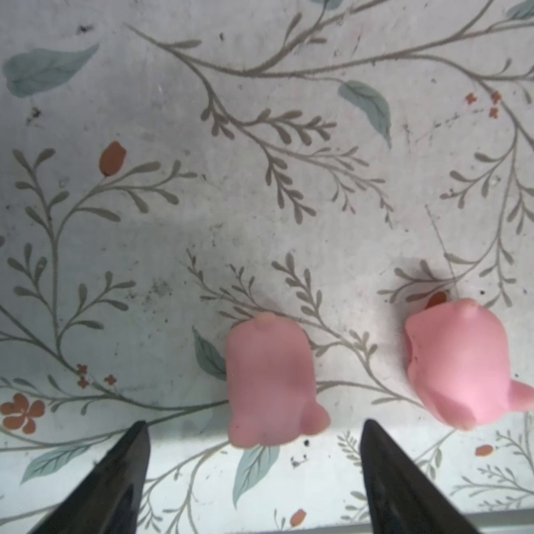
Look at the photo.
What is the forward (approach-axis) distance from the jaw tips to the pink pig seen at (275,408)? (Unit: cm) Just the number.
0.6

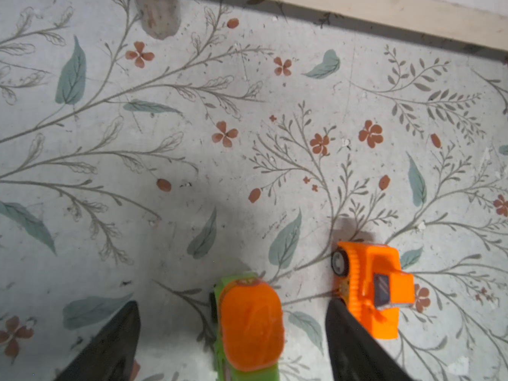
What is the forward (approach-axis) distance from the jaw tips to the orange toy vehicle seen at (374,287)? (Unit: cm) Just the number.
2.4

